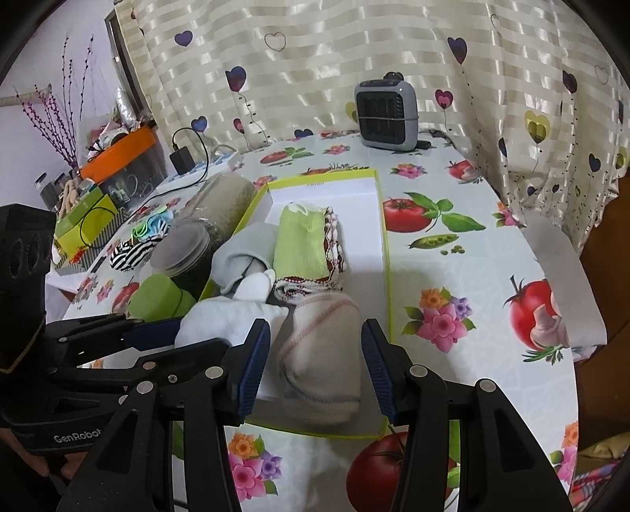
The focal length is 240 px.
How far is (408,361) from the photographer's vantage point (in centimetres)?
8.3

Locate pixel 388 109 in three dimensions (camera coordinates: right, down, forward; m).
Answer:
(0.127, -0.262, 0.335)

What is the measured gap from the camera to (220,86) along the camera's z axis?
0.446 meters

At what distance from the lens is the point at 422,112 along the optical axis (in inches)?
17.45

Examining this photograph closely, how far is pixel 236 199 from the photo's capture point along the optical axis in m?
0.284

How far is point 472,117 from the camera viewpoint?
0.376m

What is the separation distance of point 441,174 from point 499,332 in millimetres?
256

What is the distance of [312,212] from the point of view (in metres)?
0.232

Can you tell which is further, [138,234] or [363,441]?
[138,234]

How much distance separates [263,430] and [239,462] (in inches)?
1.30

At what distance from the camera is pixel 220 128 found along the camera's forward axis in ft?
1.800

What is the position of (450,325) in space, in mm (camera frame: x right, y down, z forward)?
(103, 46, 158)

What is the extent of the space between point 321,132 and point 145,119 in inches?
21.49

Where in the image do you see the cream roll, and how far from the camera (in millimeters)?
[321, 355], 121 millimeters

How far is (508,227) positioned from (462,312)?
0.129 metres

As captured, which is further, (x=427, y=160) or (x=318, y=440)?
(x=427, y=160)

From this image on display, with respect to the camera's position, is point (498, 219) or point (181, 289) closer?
point (181, 289)

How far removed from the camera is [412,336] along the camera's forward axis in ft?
0.532
